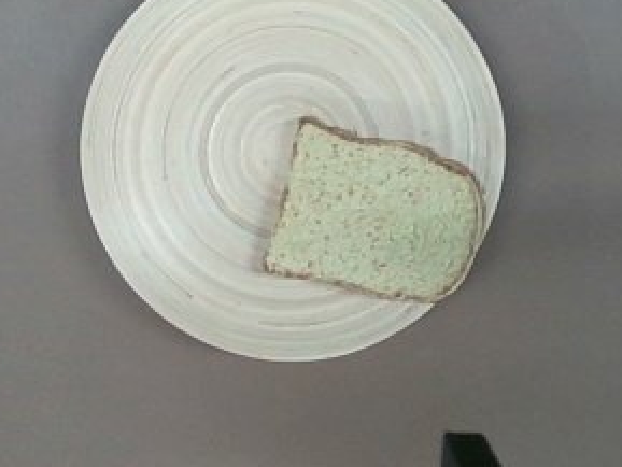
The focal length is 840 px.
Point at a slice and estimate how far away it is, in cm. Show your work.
Pixel: (382, 216)
Endpoints: (284, 194), (479, 242)
Span in pixels = sqrt((479 - 284)**2 + (242 - 194)**2) = 201 px
Real span ~ 14.1 cm
Distance = focal length * real span / span in pixels = 840 * 14.1 / 201 = 58.9 cm
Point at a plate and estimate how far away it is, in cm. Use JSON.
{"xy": [272, 33], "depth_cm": 60.5}
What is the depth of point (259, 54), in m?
0.611
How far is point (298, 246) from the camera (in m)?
0.609
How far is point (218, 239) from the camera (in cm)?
62.9
